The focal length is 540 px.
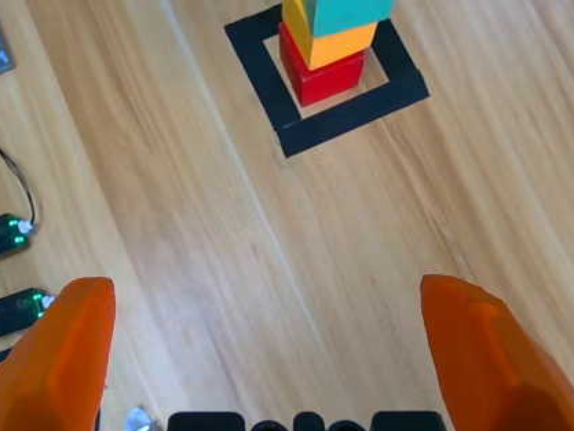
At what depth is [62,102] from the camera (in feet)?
1.20

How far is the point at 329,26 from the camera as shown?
274mm

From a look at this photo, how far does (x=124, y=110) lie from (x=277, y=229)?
13.1 centimetres

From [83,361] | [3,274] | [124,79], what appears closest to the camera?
[83,361]

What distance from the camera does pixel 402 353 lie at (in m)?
0.33

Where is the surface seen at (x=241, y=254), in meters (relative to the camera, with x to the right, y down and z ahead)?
(-0.029, 0.025, 0.345)

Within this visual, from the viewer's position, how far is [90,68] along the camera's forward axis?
370 mm

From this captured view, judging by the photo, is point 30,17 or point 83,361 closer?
point 83,361

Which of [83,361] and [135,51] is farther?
[135,51]

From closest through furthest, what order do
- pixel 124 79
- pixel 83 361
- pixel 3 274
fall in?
pixel 83 361, pixel 3 274, pixel 124 79

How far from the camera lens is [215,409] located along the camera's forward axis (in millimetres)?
325

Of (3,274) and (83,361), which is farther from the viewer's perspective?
(3,274)

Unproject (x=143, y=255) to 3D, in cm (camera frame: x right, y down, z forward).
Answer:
(-9.3, 2.6, 34.4)

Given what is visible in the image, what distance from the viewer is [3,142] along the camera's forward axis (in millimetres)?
359

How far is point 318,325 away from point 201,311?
74 mm

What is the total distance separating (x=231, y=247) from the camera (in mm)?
346

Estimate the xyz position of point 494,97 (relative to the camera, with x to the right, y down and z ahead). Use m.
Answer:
(0.134, -0.076, 0.367)

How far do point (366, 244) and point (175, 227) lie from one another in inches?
4.85

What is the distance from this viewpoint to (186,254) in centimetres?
34.5

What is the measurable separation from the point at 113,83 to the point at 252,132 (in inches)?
4.01

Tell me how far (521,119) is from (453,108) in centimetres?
4.3

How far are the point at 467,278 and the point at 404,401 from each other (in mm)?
86

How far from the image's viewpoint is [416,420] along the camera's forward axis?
81mm
